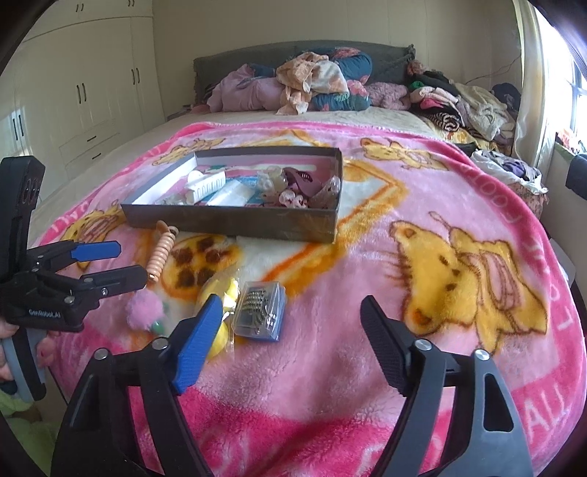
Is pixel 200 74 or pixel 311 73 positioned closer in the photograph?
pixel 311 73

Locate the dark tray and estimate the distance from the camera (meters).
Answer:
[235,220], 0.233 meters

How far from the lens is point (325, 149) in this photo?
1.256 ft

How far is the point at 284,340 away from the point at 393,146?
1.772 feet

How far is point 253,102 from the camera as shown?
1176 millimetres

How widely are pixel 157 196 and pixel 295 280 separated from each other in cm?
29.6

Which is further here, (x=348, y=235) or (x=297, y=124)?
(x=297, y=124)

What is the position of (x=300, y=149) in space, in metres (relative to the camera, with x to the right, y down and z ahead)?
(0.017, -0.168, 0.393)

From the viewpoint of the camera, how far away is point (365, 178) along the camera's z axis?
0.354 m

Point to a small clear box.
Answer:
(261, 310)

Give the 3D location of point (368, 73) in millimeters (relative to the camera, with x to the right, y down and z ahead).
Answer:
(483, -1045, 1065)

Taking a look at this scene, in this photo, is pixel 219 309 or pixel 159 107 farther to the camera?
pixel 159 107

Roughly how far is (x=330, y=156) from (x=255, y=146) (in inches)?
5.75

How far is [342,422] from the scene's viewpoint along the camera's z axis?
10.0 cm

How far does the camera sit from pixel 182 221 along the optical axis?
9.76 inches

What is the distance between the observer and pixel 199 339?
7.8 cm

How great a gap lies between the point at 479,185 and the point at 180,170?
0.596 metres

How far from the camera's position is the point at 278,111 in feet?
3.394

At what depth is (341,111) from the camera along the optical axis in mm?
1055
